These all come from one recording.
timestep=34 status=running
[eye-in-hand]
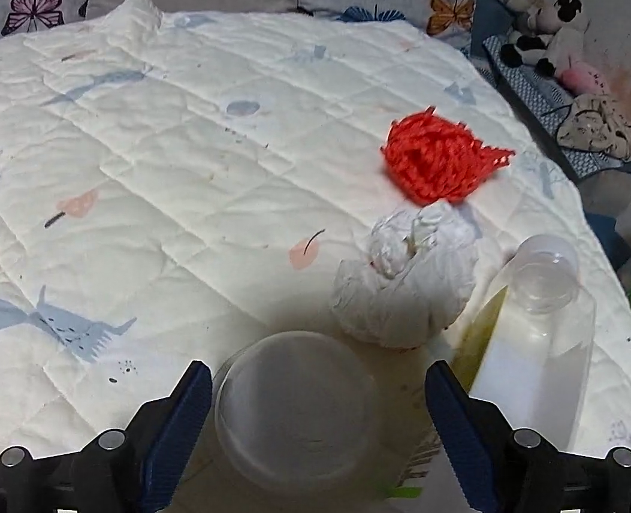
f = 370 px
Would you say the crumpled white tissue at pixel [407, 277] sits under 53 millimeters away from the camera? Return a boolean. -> False
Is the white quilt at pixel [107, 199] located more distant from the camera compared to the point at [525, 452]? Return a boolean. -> True
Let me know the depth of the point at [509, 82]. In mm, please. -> 1007
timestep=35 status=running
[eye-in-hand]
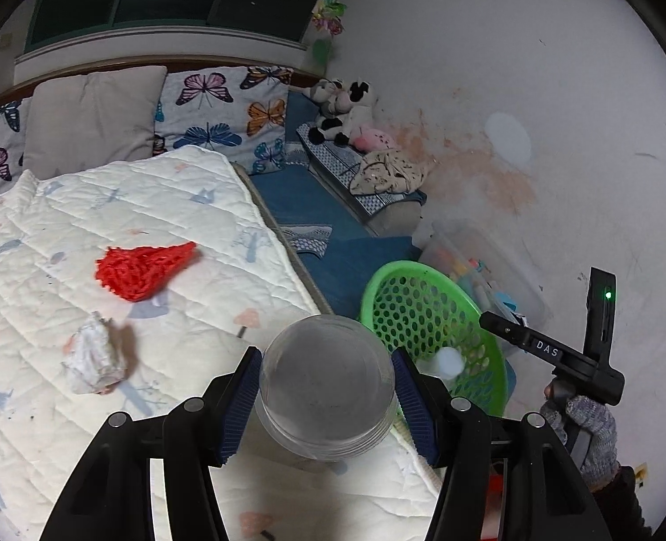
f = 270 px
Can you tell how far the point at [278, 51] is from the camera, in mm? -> 1415
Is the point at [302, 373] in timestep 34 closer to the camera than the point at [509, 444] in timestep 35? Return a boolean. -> False
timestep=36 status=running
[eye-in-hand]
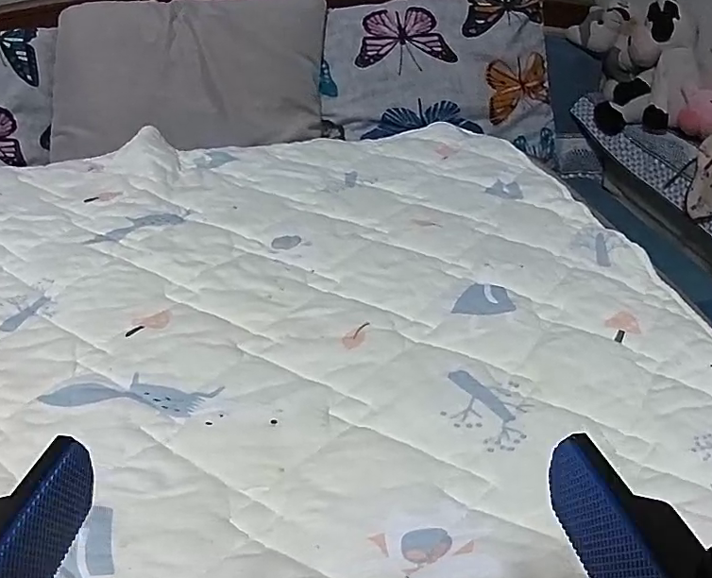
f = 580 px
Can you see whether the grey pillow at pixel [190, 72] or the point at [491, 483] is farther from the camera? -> grey pillow at pixel [190, 72]
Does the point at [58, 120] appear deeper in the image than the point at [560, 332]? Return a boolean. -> True
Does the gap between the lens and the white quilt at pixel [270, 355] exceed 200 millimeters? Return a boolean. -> True
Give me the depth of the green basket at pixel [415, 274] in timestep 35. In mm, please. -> 410
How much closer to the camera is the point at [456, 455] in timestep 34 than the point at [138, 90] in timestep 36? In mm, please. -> 999
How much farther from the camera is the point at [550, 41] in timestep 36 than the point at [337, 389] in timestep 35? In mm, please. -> 1249
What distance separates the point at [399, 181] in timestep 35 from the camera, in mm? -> 931
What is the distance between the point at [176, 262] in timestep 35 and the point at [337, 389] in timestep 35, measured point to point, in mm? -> 208
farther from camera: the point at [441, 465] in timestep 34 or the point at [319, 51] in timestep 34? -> point at [319, 51] in timestep 34
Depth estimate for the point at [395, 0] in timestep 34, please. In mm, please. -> 828
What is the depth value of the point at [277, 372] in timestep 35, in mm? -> 113
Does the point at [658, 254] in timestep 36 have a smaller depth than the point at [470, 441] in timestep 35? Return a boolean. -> False
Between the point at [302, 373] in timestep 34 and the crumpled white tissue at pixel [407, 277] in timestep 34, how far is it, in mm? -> 49
